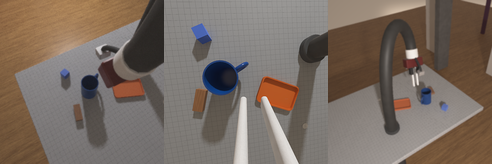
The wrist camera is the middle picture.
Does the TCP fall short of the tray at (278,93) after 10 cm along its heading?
Yes.
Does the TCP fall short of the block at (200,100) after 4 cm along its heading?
Yes.
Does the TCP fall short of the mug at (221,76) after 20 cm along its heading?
No.
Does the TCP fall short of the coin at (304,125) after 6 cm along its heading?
Yes.
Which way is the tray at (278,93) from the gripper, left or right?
Right.
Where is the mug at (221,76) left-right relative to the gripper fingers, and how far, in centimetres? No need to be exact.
Left 9 cm.
